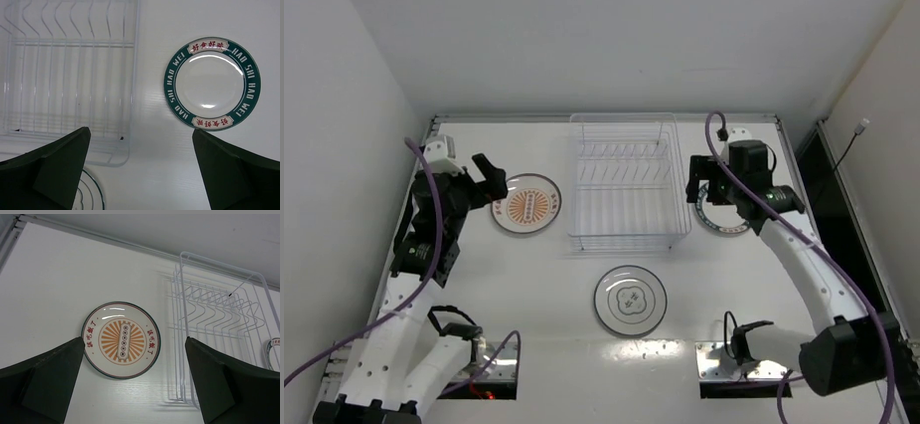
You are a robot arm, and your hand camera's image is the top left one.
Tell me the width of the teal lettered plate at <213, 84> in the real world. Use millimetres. 180
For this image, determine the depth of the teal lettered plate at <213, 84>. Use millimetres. 339
